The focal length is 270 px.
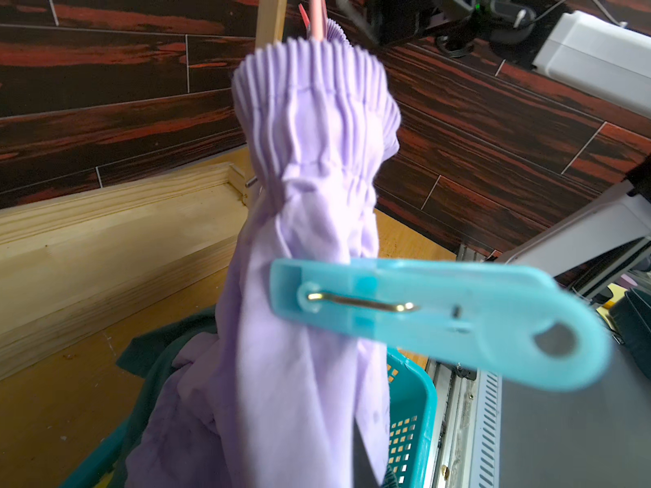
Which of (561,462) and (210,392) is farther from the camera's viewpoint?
(561,462)

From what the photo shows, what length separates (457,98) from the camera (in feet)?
2.097

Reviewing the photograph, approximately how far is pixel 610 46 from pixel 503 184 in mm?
420

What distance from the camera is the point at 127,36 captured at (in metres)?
0.485

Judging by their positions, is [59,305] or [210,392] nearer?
[210,392]

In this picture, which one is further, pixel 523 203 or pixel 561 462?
pixel 523 203

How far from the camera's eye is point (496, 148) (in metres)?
0.643

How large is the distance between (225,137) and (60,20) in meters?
0.418

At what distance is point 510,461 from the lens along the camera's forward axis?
1.299 feet

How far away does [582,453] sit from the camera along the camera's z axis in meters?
0.436

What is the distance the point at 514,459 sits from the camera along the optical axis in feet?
1.311

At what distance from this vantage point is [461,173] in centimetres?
70.2

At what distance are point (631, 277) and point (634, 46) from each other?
0.907 meters

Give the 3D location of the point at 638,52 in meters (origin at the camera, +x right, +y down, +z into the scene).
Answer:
(0.304, -0.175, 0.271)

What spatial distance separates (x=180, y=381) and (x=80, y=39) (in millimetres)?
552

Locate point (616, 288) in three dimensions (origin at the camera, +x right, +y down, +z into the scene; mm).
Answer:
(835, 121, 793)

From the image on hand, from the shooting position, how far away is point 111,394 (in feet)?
1.082
